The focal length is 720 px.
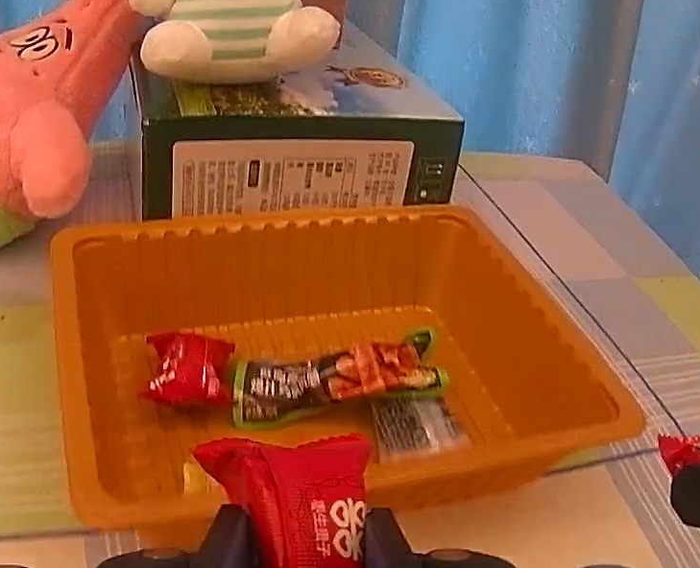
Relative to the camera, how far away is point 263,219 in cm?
42.9

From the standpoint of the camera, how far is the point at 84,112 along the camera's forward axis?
0.475 m

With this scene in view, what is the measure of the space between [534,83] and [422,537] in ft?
1.925

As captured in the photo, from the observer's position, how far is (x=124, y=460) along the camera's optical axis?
1.086ft

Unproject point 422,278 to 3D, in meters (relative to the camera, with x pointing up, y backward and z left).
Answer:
(0.004, -0.480, -0.048)

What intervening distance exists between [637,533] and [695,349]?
201mm

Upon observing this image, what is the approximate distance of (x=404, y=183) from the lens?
18.17 inches

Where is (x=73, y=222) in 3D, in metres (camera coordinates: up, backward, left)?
(0.050, -0.516, 0.209)

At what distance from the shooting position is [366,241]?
0.456 metres

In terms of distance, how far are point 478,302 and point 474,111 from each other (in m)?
0.433

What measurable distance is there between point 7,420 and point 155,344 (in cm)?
9.3

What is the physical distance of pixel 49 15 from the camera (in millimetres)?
480

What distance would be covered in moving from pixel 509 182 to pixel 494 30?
0.683ft

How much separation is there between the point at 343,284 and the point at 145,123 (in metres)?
0.161

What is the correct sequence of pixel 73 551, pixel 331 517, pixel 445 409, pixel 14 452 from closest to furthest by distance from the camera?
pixel 331 517
pixel 73 551
pixel 14 452
pixel 445 409

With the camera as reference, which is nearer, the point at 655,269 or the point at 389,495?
the point at 389,495

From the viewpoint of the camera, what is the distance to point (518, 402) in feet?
1.330

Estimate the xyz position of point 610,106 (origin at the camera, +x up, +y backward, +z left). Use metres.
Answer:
(0.193, -0.716, -0.277)

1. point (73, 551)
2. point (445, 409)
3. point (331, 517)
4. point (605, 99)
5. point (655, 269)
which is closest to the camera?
point (331, 517)

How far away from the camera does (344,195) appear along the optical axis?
452 millimetres

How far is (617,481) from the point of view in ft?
1.278

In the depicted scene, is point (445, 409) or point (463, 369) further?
point (463, 369)

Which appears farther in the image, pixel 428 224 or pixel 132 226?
pixel 428 224
